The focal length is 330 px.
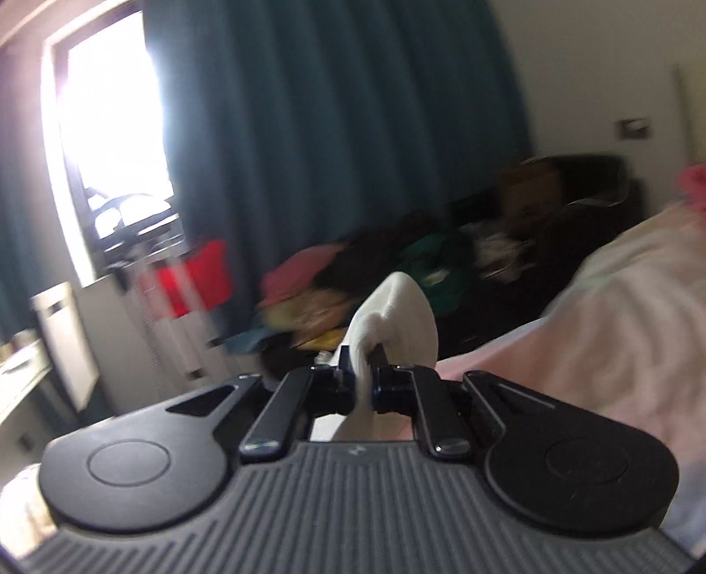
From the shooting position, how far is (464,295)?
95.4cm

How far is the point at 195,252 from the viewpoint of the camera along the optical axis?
95.6 cm

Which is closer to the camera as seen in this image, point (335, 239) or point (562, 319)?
point (562, 319)

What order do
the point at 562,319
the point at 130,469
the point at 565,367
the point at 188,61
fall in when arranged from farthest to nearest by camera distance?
the point at 188,61, the point at 562,319, the point at 565,367, the point at 130,469

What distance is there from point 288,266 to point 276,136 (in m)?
0.538

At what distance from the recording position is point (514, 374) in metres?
0.332

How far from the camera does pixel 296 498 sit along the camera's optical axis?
44 millimetres

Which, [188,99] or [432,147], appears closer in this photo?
[188,99]

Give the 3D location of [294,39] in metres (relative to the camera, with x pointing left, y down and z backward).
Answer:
(0.279, -1.020, -1.143)

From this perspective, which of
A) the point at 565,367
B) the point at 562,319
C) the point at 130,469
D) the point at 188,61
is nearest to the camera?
the point at 130,469

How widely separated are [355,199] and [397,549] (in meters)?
1.372

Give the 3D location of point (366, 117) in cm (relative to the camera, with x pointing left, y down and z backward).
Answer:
(-3.2, -66.8, -128.3)

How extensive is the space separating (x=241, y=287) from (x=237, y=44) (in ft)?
3.427

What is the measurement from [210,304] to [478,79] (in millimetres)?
1582

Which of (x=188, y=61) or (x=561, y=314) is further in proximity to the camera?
(x=188, y=61)

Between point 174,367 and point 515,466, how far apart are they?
110.3 centimetres

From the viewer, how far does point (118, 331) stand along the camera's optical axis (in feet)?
4.200

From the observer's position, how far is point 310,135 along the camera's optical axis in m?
1.276

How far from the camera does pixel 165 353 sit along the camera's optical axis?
88.9 cm

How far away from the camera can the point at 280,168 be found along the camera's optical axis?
4.152 feet

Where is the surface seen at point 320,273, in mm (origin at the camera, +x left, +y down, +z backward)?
(137, -7, -1177)

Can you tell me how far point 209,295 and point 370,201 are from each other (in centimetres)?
76.8

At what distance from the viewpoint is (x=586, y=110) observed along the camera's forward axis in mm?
1112
